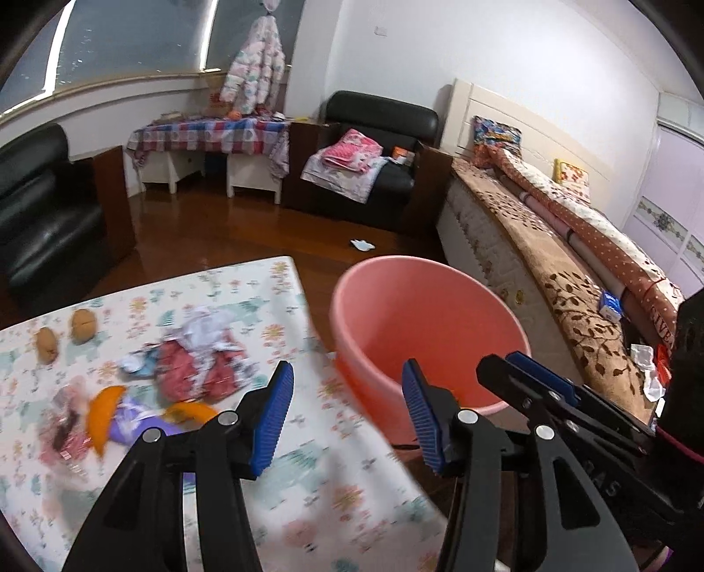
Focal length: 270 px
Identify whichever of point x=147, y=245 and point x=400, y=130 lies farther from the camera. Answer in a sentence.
Of point x=147, y=245 and point x=400, y=130, the camera is farther from point x=400, y=130.
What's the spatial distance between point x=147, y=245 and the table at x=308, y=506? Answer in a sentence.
The table at x=308, y=506 lies at a distance from point x=147, y=245 of about 1468 millimetres.
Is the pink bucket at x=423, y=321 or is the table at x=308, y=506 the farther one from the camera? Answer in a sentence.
Of the pair the pink bucket at x=423, y=321 and the table at x=308, y=506, the one farther out is the pink bucket.
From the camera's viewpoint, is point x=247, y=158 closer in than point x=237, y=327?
no
